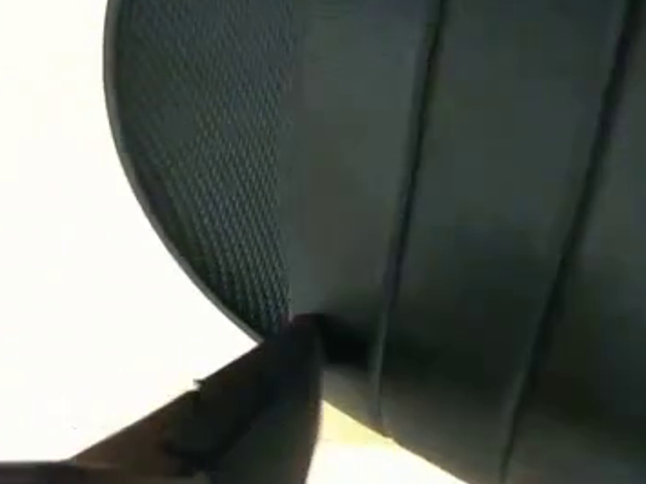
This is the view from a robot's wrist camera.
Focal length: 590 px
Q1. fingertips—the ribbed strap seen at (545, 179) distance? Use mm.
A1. 42 mm.

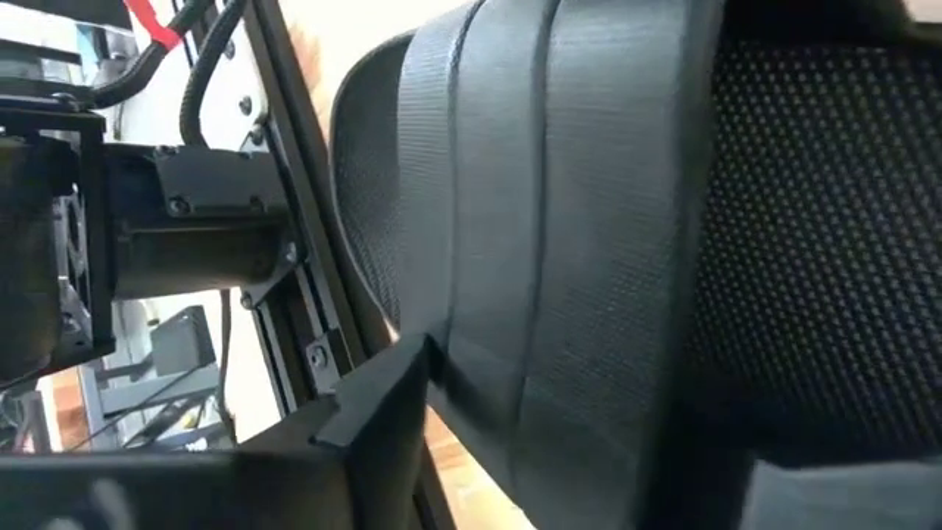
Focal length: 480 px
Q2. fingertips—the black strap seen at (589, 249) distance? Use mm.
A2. 45 mm.

